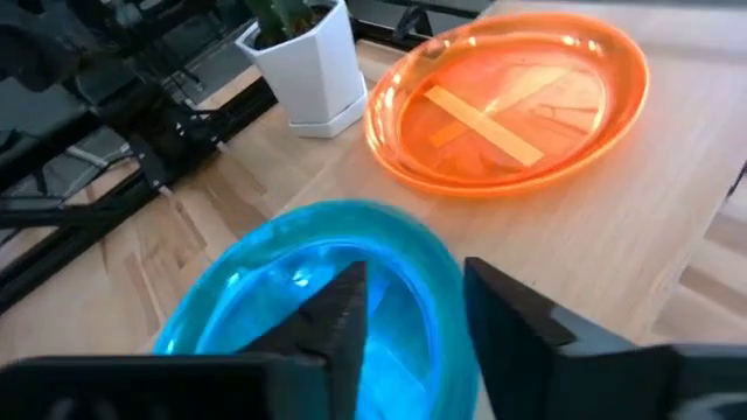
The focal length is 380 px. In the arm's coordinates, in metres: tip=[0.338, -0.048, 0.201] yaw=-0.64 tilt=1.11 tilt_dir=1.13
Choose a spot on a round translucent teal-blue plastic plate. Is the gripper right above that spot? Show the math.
Round translucent teal-blue plastic plate: at (418, 373)
Spot straight below the gripper: (458, 336)
Offset right in the picture ≈ -0.020 m
Offset up in the picture ≈ -0.007 m
Picture right, in the arm's axes = (cos(yaw), sin(yaw)) = (cos(-0.64), sin(-0.64)) = (0.802, -0.597)
Picture up, in the arm's axes = (-sin(yaw), cos(yaw)) = (0.597, 0.802)
Move = offset right × picture right + offset up × picture up = -0.020 × (0.802, -0.597) + (-0.007) × (0.597, 0.802) = (-0.020, 0.006) m
New position = tip + move = (0.338, -0.048) + (-0.020, 0.006) = (0.318, -0.042) m
Distance to move = √((-0.020)² + 0.006²) = 0.021 m
Lined up (within 0.02 m)? 0.021 ≥ 0.02, so no
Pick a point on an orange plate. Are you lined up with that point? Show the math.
Orange plate: at (507, 103)
Spot straight below the gripper: (458, 336)
Offset right in the picture ≈ 0.046 m
Offset up in the picture ≈ 0.142 m
Picture right, in the arm's axes = (cos(yaw), sin(yaw)) = (cos(-0.64), sin(-0.64)) = (0.802, -0.597)
Picture up, in the arm's axes = (-sin(yaw), cos(yaw)) = (0.597, 0.802)
Move = offset right × picture right + offset up × picture up = 0.046 × (0.802, -0.597) + 0.142 × (0.597, 0.802) = (0.122, 0.086) m
New position = tip + move = (0.338, -0.048) + (0.122, 0.086) = (0.460, 0.038) m
Distance to move = √(0.122² + 0.086²) = 0.149 m
Lined up (within 0.02 m)? 0.149 ≥ 0.02, so no
